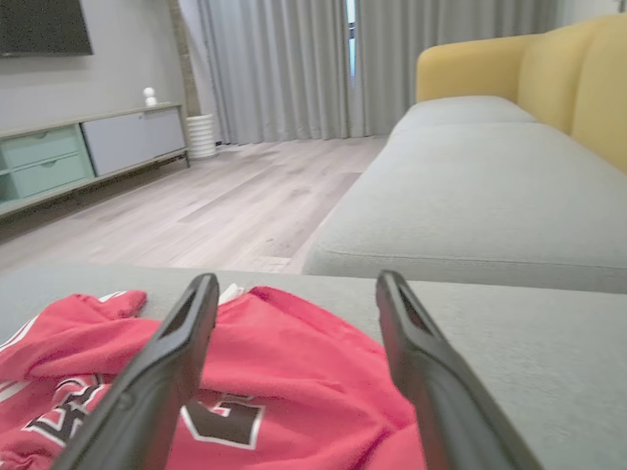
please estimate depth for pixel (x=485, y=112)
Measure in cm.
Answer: 163.4
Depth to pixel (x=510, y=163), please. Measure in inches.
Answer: 33.0
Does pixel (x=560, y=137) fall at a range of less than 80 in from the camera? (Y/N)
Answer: Y
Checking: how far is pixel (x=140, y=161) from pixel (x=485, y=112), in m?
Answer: 2.048
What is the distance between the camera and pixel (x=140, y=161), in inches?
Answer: 100.0
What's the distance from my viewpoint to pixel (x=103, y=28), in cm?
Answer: 262.7
